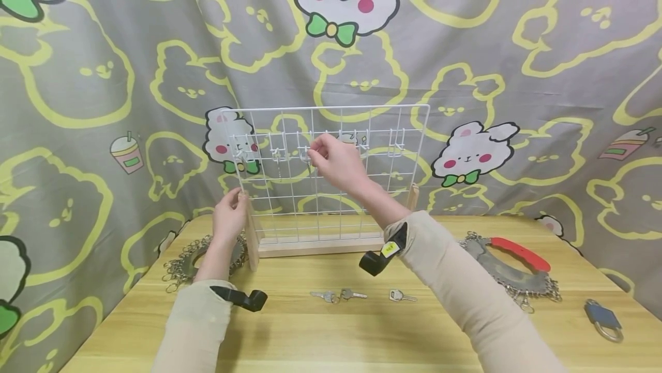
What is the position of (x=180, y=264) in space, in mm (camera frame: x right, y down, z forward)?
(-336, 191, 537)

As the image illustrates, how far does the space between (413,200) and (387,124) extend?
0.206 metres

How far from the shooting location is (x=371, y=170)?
0.639 meters

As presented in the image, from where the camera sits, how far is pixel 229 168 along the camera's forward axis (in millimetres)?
642

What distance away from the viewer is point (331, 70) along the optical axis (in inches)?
19.93

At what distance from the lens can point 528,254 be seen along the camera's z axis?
1.779 ft

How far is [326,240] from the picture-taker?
583 mm

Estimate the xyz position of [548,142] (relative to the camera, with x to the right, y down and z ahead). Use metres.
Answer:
(0.499, -0.115, 0.551)

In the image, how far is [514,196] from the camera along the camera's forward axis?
0.651 m

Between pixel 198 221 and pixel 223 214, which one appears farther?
pixel 198 221

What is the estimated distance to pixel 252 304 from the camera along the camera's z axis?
356mm

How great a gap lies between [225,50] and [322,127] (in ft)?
0.830

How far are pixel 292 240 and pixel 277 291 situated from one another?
13.4 cm

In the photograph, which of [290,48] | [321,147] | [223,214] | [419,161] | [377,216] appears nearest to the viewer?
[377,216]

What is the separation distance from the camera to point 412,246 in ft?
0.910

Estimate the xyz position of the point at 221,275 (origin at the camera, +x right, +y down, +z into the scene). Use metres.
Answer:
(-0.172, 0.153, 0.376)

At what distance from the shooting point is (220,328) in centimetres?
31.3

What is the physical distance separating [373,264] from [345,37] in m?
0.475

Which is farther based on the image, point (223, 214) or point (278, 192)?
point (278, 192)

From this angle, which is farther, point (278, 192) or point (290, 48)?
point (278, 192)

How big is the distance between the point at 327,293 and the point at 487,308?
1.022ft

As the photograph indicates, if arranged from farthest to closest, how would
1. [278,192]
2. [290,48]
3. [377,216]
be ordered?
[278,192] > [290,48] > [377,216]

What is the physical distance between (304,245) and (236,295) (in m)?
0.245
